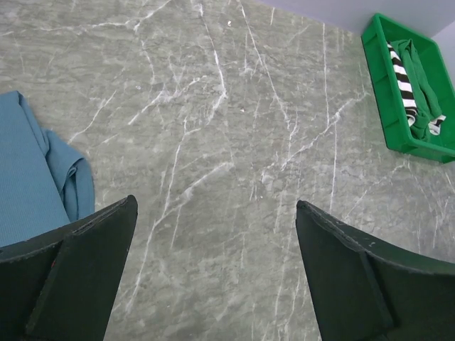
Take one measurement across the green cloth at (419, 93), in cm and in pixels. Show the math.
True size ≈ 24.4 cm
Endpoints: (407, 40), (429, 136)
Size in pixels = sqrt((429 - 407)^2 + (136 - 40)^2) = 98 px
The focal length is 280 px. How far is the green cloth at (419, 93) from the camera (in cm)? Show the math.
Distance from the camera = focal length * true size / size in pixels = 280 * 24.4 / 98 = 69.7 cm
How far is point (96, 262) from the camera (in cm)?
10.4
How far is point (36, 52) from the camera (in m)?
0.380
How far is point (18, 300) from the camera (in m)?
0.066
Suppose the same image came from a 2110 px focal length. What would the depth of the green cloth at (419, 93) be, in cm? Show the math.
Distance from the camera = focal length * true size / size in pixels = 2110 * 24.4 / 98 = 525.3 cm
